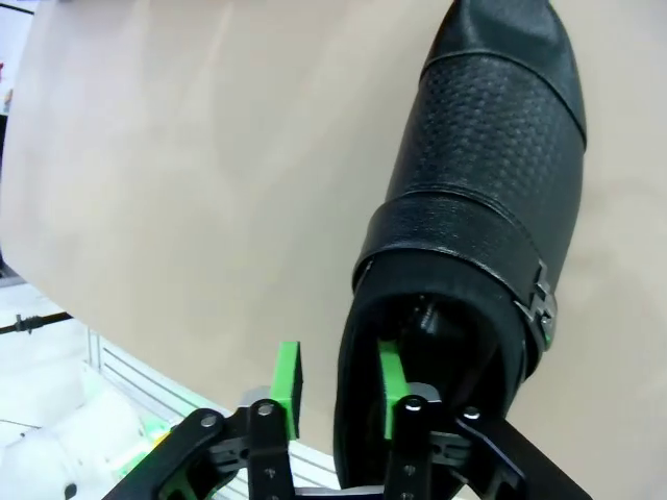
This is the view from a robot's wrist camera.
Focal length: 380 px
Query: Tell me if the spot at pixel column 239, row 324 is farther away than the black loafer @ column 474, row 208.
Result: Yes
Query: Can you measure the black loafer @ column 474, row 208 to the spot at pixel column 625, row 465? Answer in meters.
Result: 0.214 m
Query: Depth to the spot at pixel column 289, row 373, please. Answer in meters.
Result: 0.121 m
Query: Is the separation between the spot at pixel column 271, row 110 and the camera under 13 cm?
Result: No
